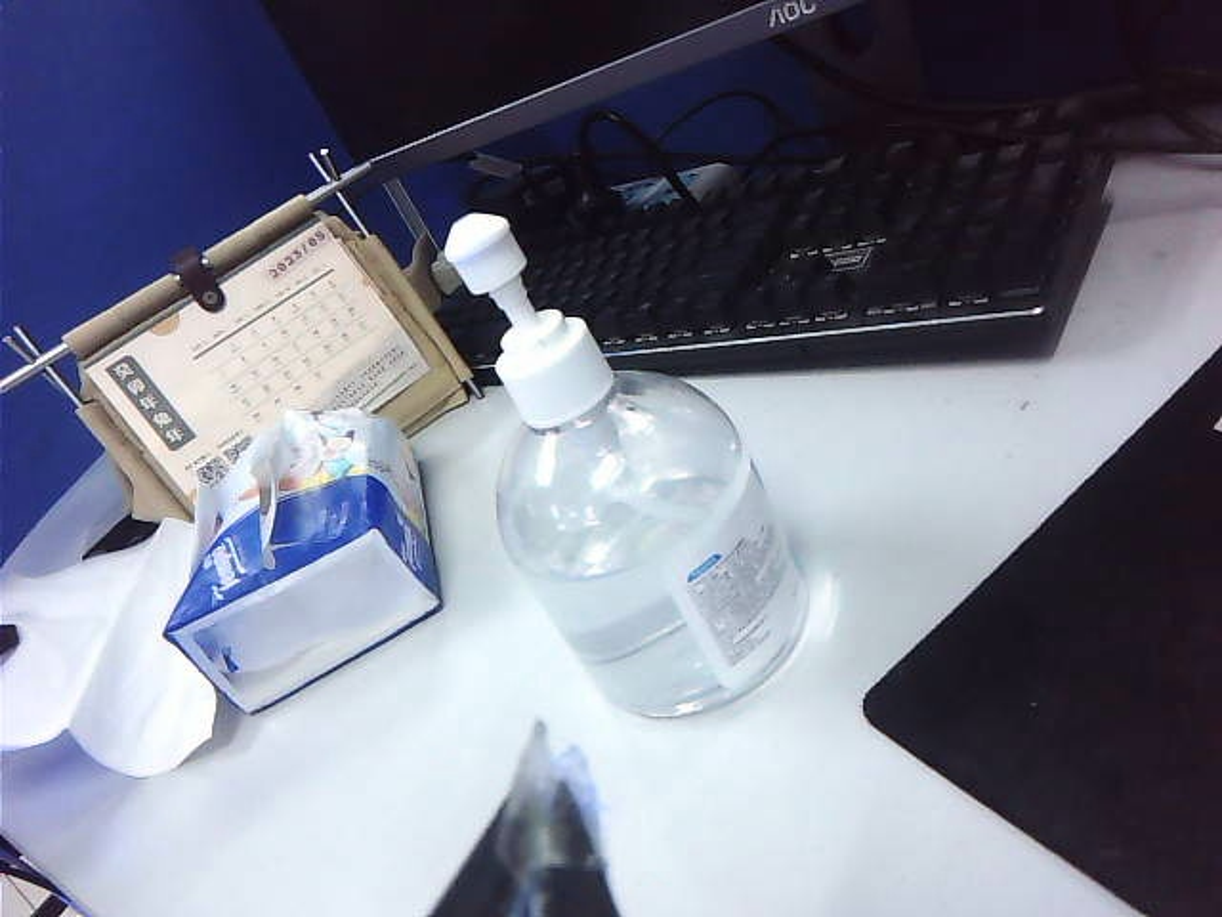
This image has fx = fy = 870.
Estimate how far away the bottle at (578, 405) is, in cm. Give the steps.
Actual size ≈ 16.6 cm
Edge pixels: (478, 214), (732, 699)
Apparent size = √((732 − 478)² + (699 − 214)²) = 547 px
Depth = focal length × actual size ÷ apparent size = 870 × 16.6 ÷ 547 = 26.4 cm
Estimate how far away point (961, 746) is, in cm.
23.6
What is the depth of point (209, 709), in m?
0.38
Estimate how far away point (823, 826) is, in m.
0.24
